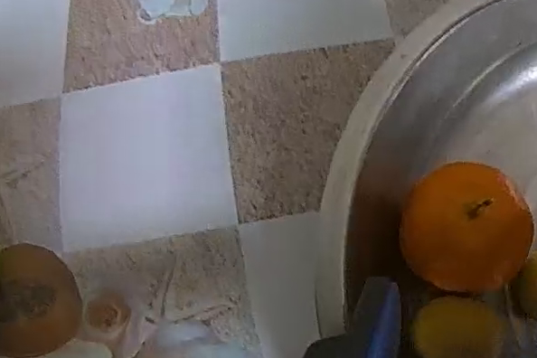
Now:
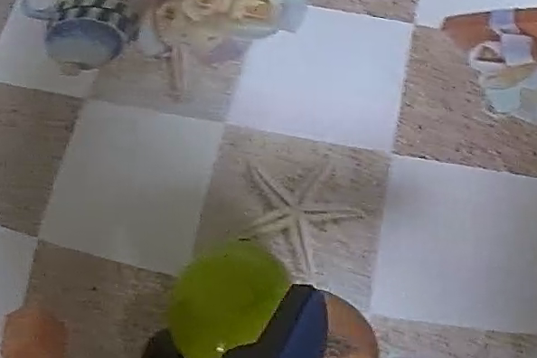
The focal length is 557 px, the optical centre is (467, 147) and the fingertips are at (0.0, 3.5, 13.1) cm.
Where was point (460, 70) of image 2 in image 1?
out of view
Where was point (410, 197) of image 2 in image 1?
[81, 129]
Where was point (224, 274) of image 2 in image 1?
out of view
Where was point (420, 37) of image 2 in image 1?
out of view
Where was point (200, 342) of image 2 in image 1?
out of view
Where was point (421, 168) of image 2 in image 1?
[87, 98]
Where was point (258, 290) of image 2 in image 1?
out of view
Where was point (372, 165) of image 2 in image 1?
[45, 112]
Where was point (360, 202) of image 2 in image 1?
[39, 150]
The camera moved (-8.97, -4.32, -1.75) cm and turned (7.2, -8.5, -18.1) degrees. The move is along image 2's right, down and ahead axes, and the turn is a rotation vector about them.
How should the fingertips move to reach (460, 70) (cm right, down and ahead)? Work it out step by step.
Same point in image 1: out of view, so can't triangulate
Depth ≈ 23.5 cm
Right of the camera = (x - centre x) × depth / focal length = (460 - 467) × 23.5 / 557 = -0.3 cm
Down from the camera = (y - centre y) × depth / focal length = (70 - 147) × 23.5 / 557 = -3.2 cm
From the fingertips = (right, down, depth) - fingertips = (-0.3, -3.2, 23.5) - (0.0, 3.5, 13.1) = (-0.3, -6.7, 10.4) cm
Would the fingertips close on that exact spot? no
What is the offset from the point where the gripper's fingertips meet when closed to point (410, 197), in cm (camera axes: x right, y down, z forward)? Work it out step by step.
Same point in image 1: (81, 129)
Lens distortion: too large to triangulate
Depth ≈ 20.8 cm
Right of the camera = (x - centre x) × depth / focal length = (410 - 467) × 20.8 / 557 = -2.1 cm
Down from the camera = (y - centre y) × depth / focal length = (197 - 147) × 20.8 / 557 = 1.9 cm
From the fingertips = (right, down, depth) - fingertips = (-2.1, 1.9, 20.8) - (0.0, 3.5, 13.1) = (-2.1, -1.6, 7.7) cm
Would the fingertips close on that exact spot? no
